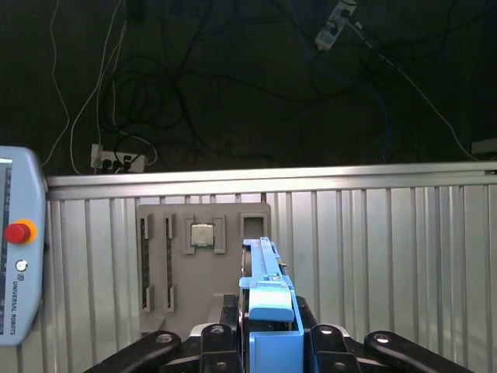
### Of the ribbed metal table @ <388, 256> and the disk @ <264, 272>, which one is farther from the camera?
the ribbed metal table

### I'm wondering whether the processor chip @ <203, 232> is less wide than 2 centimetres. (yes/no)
no

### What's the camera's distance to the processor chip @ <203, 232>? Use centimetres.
about 46.6 centimetres

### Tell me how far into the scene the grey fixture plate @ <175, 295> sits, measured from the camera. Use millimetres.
about 469 millimetres

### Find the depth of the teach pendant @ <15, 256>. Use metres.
about 0.447 metres

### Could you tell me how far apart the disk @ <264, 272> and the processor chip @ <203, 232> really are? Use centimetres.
about 31.8 centimetres

